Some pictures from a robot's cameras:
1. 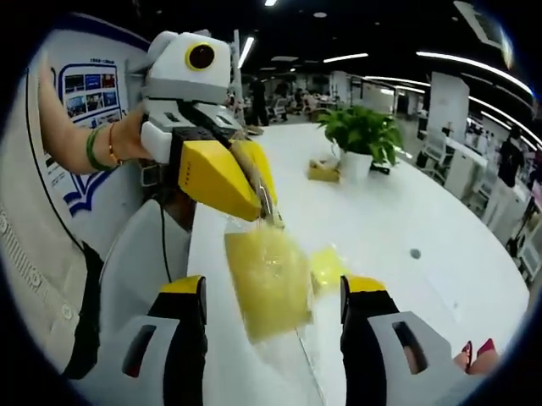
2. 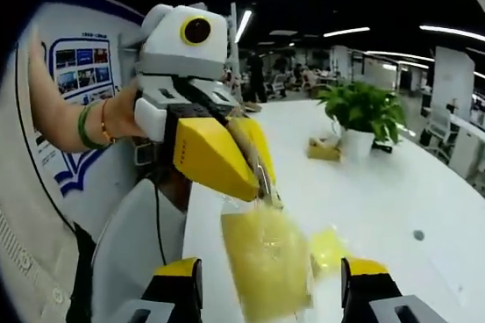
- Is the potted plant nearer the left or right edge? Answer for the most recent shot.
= right
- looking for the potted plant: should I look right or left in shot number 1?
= right
